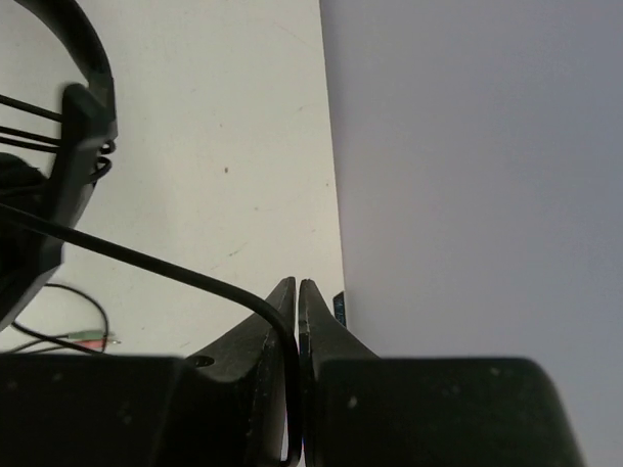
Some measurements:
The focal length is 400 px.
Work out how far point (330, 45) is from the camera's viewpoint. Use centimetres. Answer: Its depth is about 62 centimetres.
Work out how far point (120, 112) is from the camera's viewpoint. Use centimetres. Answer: Its depth is about 41 centimetres.
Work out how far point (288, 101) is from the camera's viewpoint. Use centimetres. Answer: Its depth is about 58 centimetres.
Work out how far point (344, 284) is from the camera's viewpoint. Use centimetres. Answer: Its depth is about 76 centimetres.
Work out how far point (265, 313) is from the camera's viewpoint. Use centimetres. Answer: Its depth is about 10 centimetres.
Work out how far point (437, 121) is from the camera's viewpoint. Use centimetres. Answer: Its depth is about 55 centimetres.
